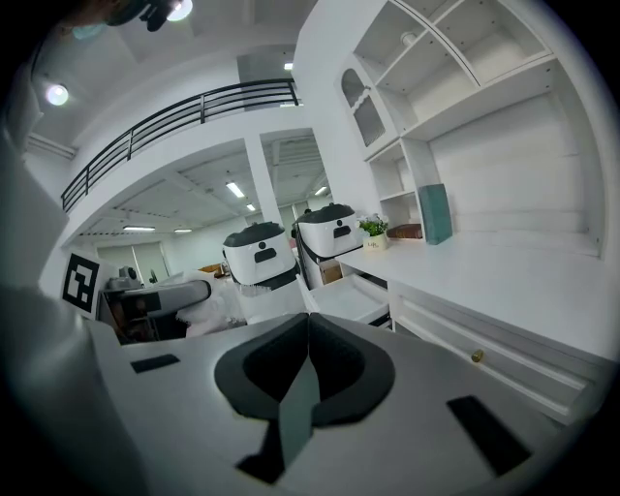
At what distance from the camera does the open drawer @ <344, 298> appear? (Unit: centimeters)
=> Measured from the camera, the open drawer @ <344, 298> is 72.0 cm away.
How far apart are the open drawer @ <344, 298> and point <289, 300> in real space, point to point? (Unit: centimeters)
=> Going straight from the open drawer @ <344, 298> to point <289, 300> covers 55.3 cm.
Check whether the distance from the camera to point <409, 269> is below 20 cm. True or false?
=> false
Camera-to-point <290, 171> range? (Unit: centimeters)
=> Relative to the camera, point <290, 171> sits at a depth of 395.6 cm.
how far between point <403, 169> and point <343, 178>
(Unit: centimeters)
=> Point <403, 169> and point <343, 178> are 81.9 cm apart.
